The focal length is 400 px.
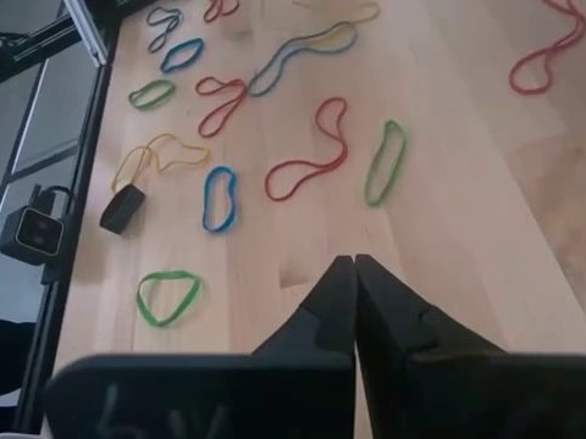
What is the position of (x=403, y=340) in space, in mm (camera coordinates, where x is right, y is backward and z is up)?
(18, -64, -20)

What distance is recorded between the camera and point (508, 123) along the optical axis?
29.6cm

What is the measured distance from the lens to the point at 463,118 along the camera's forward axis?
0.31 m

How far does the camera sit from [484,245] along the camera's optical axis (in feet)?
0.86

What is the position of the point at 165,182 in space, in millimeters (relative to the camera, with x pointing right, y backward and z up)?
(-135, -426, 40)

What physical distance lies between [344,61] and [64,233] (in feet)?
1.15

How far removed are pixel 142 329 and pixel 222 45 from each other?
14.01 inches

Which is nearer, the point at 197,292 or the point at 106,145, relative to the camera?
the point at 197,292

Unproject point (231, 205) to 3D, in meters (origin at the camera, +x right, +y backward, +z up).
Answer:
(-0.057, -0.371, 0.013)

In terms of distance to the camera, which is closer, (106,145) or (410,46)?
(410,46)

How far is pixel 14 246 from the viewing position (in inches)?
15.47

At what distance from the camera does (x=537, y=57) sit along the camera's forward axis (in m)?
0.31

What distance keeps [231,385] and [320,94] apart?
0.39 meters

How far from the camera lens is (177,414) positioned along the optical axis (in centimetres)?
3.5

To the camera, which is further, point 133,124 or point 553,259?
point 133,124

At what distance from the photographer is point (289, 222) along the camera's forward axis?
0.34m

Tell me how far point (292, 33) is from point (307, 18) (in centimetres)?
2.5

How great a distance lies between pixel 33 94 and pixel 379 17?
3.17m

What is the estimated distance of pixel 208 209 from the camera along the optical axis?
382 mm

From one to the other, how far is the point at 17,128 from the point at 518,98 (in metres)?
3.17

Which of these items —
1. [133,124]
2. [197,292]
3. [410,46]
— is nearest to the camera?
[197,292]

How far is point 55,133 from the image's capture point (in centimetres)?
242.2

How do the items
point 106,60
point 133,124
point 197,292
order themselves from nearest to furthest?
point 197,292, point 133,124, point 106,60
